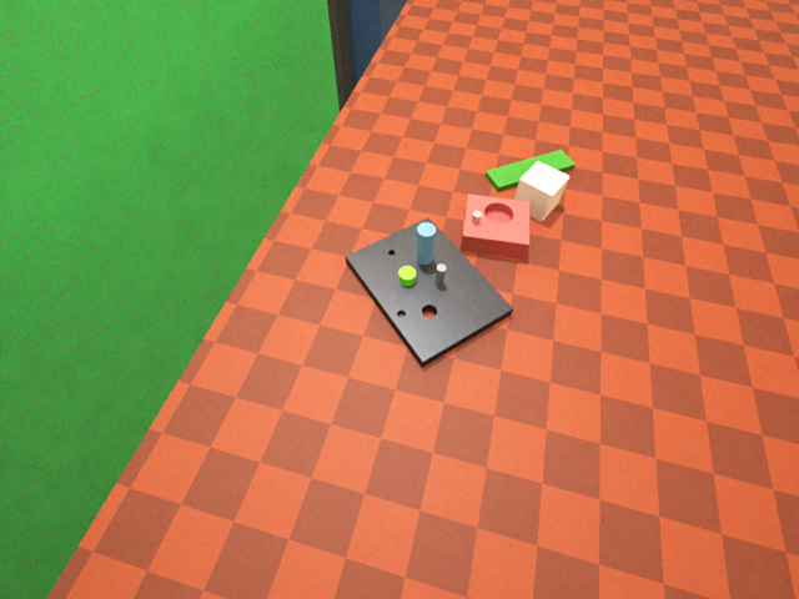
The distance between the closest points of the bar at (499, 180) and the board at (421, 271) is 9.0 centimeters.
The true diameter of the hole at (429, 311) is 1.3 centimeters.
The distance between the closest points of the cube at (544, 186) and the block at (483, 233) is 0.6 centimeters.
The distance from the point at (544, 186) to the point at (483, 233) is 8.1 centimeters.
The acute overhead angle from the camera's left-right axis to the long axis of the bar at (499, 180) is 23 degrees.
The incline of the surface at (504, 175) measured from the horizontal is 0 degrees.
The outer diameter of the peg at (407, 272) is 1.5 centimeters.
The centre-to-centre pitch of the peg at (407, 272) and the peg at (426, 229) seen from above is 2.9 centimeters.
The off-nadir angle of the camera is 34 degrees.
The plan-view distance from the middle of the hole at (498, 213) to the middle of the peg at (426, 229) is 8.7 centimeters.
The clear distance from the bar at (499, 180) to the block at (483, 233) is 3.2 centimeters.
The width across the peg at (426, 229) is 1.6 centimeters.
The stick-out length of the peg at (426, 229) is 3.8 centimeters.
